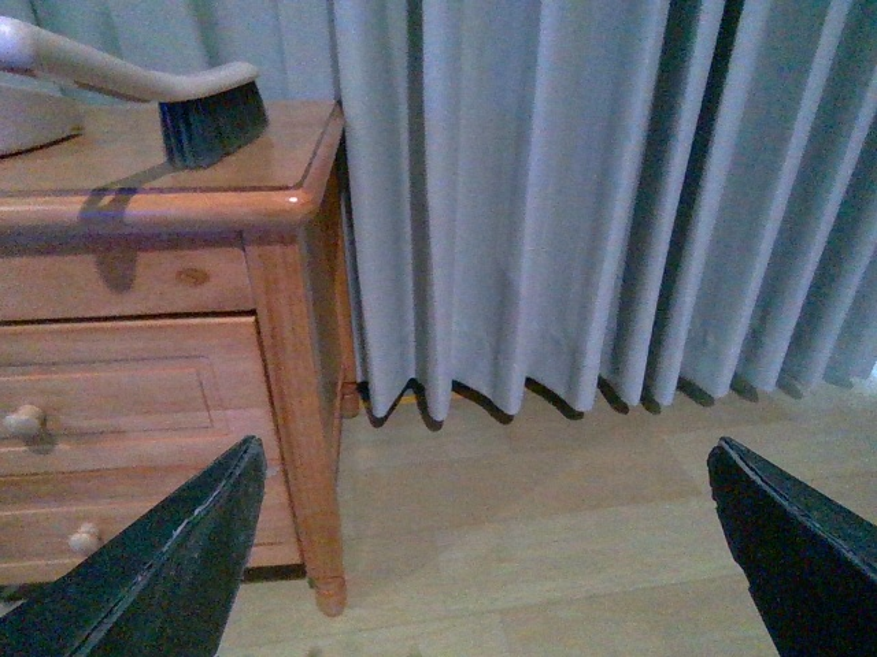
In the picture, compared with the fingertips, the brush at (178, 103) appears higher.
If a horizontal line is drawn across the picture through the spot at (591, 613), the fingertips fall above it.
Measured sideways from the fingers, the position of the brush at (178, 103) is 21.1 cm left.
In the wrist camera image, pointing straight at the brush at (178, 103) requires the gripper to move up.
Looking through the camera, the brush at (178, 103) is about 41.9 cm away.
